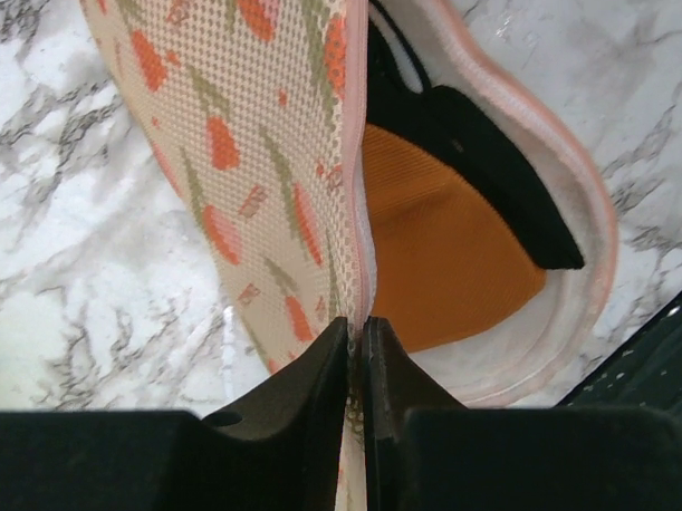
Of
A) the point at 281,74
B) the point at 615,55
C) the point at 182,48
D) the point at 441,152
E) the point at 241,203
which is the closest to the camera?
the point at 281,74

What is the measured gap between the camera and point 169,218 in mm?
287

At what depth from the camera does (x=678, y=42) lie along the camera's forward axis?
0.834 feet

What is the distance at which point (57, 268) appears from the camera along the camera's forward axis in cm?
29.5

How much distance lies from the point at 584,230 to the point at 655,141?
6.6 cm

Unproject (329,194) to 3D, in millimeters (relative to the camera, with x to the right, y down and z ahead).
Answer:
(-3, -19, 154)

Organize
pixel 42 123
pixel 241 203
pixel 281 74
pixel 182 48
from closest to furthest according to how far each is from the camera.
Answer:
pixel 281 74, pixel 182 48, pixel 241 203, pixel 42 123

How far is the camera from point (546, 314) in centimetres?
26.6

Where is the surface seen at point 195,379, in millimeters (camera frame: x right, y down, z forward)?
(-85, 73, 290)

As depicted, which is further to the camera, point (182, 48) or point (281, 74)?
point (182, 48)

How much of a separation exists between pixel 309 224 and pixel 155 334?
0.162m

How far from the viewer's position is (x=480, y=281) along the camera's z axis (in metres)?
0.246

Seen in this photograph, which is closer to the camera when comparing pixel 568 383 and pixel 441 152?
pixel 441 152

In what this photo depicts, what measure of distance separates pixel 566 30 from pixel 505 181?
102 millimetres

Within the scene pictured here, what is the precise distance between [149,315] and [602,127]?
0.922ft

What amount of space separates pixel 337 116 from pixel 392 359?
75 mm

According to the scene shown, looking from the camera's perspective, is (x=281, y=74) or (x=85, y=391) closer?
(x=281, y=74)

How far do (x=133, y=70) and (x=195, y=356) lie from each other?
0.517 ft

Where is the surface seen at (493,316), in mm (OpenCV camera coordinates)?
(82, 32, 251)

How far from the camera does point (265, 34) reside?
0.156 meters

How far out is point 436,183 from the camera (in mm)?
240

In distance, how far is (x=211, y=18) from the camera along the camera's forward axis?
16.8cm

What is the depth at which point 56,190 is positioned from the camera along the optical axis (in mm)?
293
